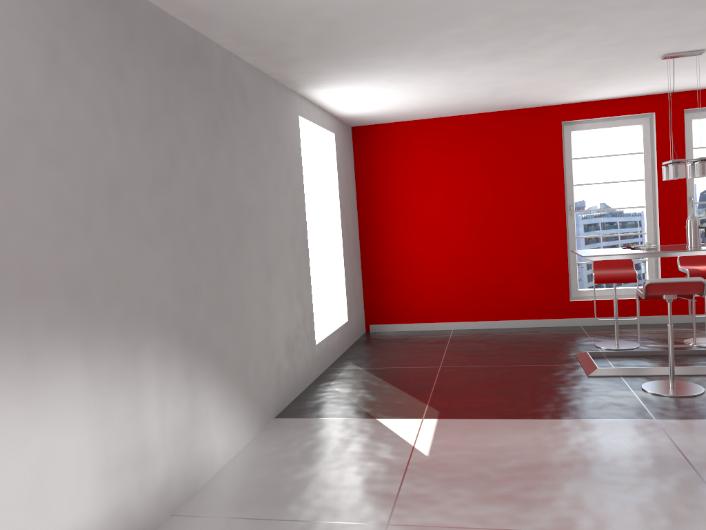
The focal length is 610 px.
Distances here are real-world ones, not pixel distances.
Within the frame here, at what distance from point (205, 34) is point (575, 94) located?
436cm

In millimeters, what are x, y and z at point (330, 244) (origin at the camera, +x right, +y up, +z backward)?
(-253, 230, -6910)

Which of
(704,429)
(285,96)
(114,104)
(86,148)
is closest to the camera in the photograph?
(86,148)

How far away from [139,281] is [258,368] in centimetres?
156

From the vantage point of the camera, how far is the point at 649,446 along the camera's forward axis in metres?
3.52

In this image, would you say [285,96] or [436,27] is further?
[285,96]

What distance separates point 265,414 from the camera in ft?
14.3

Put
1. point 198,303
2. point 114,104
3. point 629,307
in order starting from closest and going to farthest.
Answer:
point 114,104 < point 198,303 < point 629,307

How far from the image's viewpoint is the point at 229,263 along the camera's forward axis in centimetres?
391

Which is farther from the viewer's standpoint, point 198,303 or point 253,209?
point 253,209

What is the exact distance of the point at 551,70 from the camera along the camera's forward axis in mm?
5341

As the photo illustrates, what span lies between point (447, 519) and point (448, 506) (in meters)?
0.13

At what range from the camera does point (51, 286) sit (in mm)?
2331

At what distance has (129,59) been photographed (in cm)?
293

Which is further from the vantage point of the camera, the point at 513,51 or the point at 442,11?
the point at 513,51

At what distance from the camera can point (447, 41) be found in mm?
4234

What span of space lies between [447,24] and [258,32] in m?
1.18

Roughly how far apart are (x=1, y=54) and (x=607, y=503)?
315cm

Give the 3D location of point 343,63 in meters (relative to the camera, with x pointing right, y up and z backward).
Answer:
(-0.08, 1.52, -4.62)

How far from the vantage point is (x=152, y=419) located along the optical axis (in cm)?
295

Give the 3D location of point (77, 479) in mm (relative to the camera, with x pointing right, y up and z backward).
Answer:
(-1088, -846, -2415)

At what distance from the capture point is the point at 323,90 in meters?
5.47

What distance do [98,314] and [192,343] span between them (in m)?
0.84
